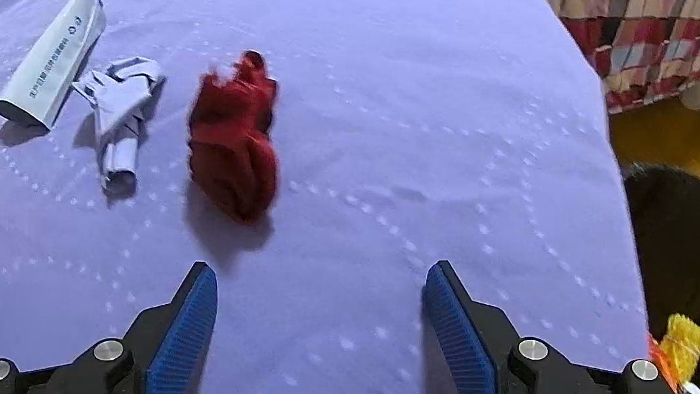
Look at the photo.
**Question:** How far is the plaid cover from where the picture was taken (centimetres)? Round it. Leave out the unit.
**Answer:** 48

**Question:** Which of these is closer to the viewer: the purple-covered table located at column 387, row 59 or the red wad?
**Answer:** red wad

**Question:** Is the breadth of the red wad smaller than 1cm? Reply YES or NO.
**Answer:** NO

